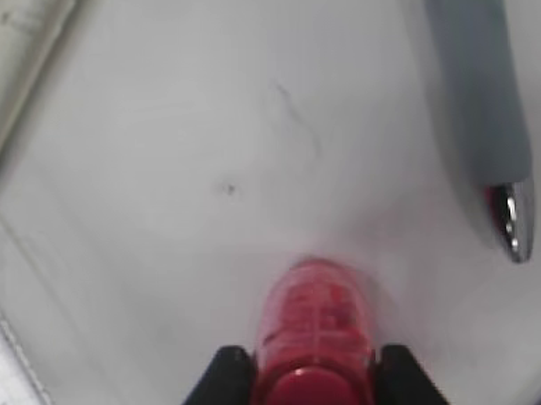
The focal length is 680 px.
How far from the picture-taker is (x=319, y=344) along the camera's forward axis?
0.339 feet

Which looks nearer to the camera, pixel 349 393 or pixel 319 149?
pixel 349 393

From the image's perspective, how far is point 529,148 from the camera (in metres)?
0.113

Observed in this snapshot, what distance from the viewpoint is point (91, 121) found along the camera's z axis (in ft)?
0.413

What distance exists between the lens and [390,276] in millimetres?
129

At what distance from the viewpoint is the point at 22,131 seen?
0.127 m

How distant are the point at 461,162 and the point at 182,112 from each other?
0.165ft

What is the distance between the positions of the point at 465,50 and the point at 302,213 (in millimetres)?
41

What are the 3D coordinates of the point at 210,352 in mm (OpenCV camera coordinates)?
(-12, 30, 139)

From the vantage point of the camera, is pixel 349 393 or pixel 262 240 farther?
pixel 262 240

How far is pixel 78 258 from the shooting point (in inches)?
5.32

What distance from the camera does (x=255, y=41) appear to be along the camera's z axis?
11.8 centimetres

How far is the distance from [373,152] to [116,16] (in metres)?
0.050

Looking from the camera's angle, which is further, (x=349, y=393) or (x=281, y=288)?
(x=281, y=288)

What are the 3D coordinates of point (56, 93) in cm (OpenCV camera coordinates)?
(-3.8, -1.9, 12.5)

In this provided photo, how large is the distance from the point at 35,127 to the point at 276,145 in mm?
44

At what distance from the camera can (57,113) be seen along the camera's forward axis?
126 mm

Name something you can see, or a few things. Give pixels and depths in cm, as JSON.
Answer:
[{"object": "red pencil sharpener", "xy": [312, 395], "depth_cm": 9.9}]
